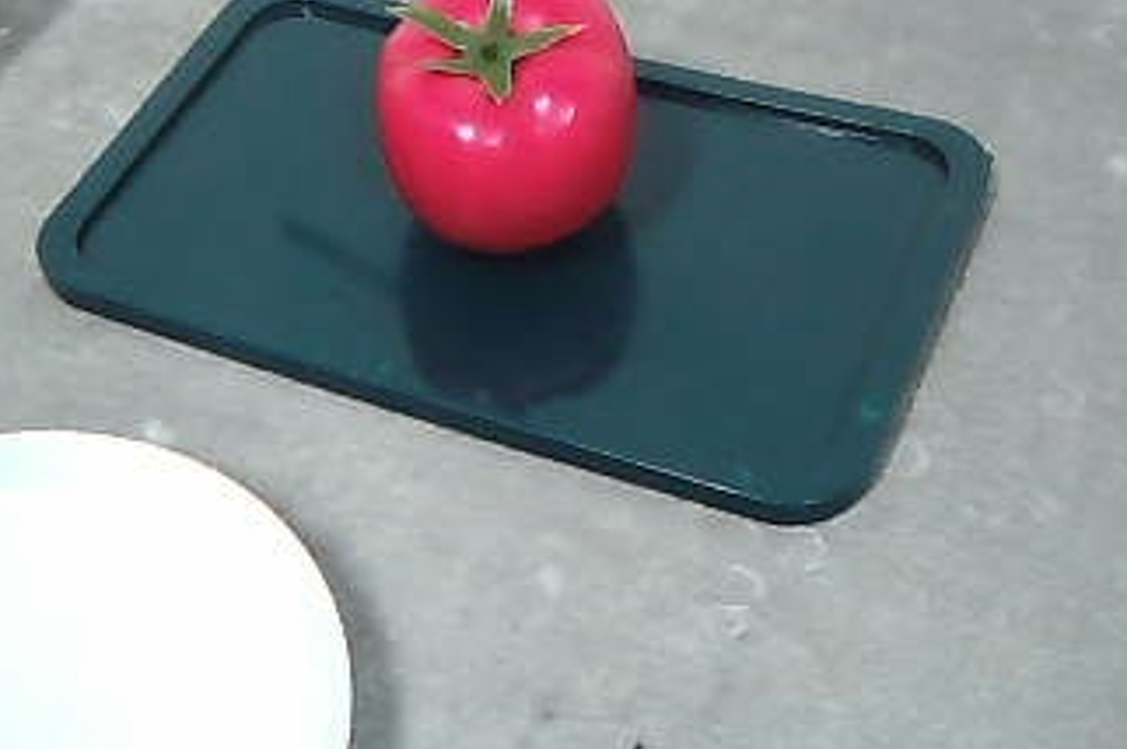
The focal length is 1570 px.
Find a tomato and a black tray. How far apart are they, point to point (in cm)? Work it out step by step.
Tomato: pixel (502, 85), depth ≈ 43.6 cm
Black tray: pixel (719, 348), depth ≈ 45.3 cm
Offset across the image ≈ 9.4 cm
Depth offset = 45.3 - 43.6 = 1.7 cm
Total distance = √(offset across the image² + depth offset²) = √(9.4² + 1.7²) = 9.6 cm
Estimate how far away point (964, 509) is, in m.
0.420
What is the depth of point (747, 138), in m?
0.506
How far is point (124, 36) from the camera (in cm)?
56.6
